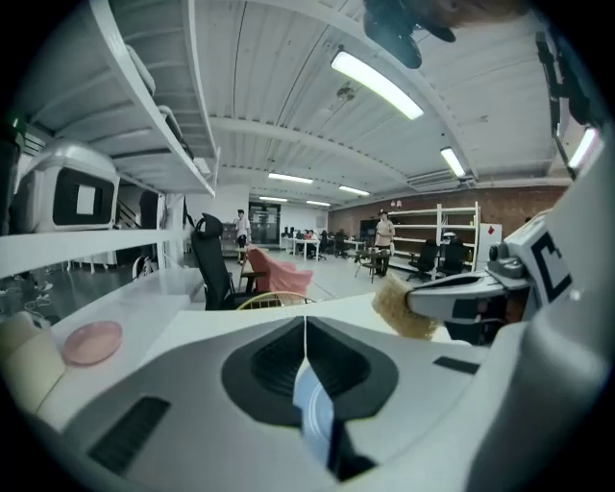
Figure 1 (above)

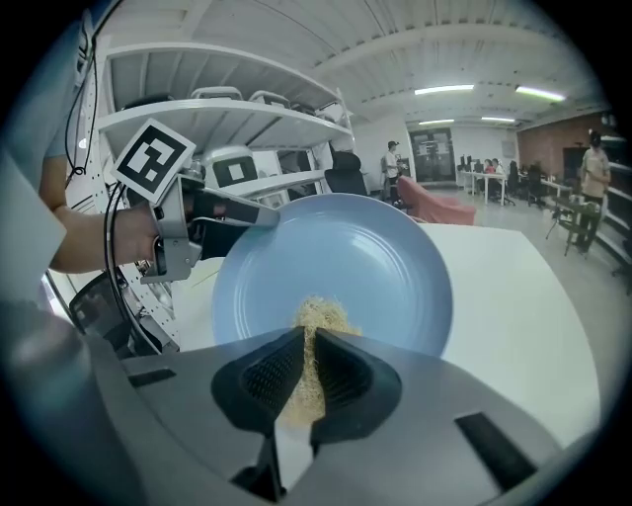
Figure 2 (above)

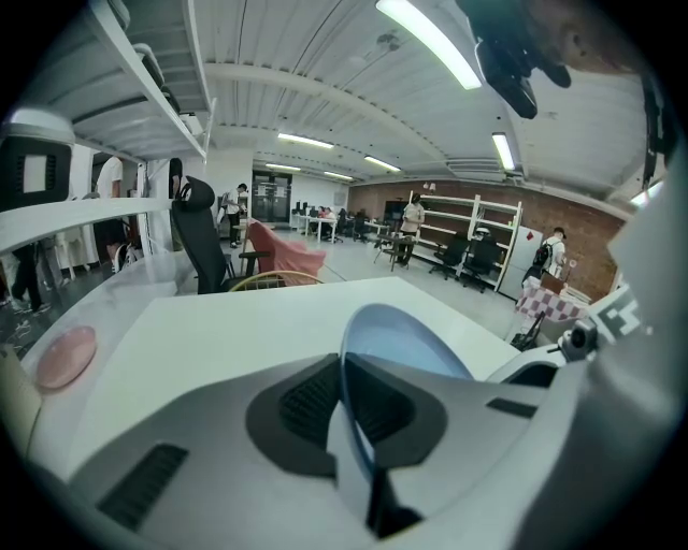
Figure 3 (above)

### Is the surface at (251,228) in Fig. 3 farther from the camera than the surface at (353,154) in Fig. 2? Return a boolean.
true

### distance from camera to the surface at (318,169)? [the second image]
178 cm

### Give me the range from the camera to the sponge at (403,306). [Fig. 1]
15 cm

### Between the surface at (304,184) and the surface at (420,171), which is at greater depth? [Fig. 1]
the surface at (304,184)

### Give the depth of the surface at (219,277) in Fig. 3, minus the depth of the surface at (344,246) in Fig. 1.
-468 cm

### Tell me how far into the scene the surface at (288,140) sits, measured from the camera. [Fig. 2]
121 cm

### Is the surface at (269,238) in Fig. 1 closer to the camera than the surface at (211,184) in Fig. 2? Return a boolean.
false

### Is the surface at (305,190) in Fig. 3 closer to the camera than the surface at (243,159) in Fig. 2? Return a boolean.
false

